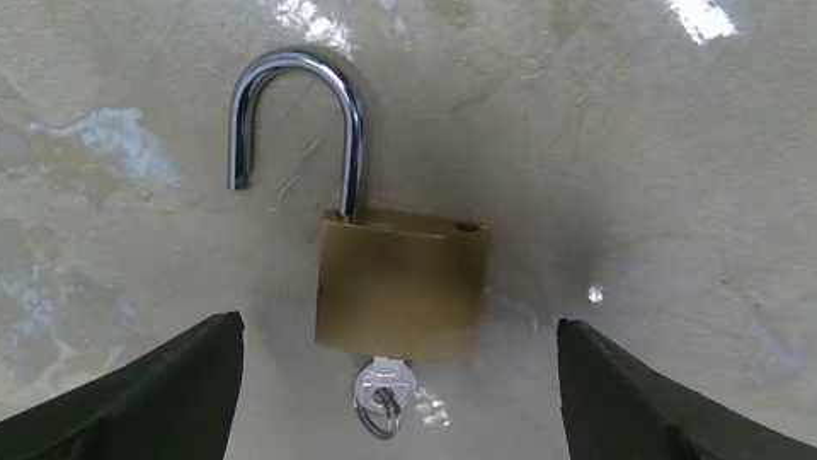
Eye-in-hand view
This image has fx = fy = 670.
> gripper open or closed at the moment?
It's open, with a wide gap between the two black fingers.
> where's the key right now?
It's in the bottom of the padlock, with a metal ring hanging from it.
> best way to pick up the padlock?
Grip the brass body by its sides and keep the fingers clear of the swinging shackle.
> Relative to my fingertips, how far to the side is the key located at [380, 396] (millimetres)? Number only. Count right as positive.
-6
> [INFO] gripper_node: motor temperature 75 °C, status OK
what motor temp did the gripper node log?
The log shows a motor temperature of 75 °C.
